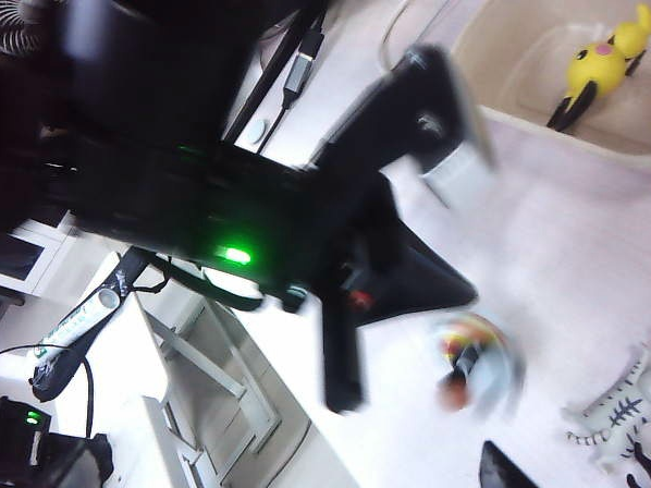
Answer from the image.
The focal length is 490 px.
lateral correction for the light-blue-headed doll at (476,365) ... Right
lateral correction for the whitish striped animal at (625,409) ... Right
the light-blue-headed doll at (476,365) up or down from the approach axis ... Down
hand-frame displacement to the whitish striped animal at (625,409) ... Right by 5.8 inches, down by 4.2 inches and forward by 4.3 inches
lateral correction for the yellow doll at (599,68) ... Right
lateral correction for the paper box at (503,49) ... Right
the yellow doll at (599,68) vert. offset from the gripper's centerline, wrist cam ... Up by 1.1 inches
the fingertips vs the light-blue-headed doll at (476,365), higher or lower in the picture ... Lower
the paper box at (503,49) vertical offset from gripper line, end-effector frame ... Up by 1.0 inches
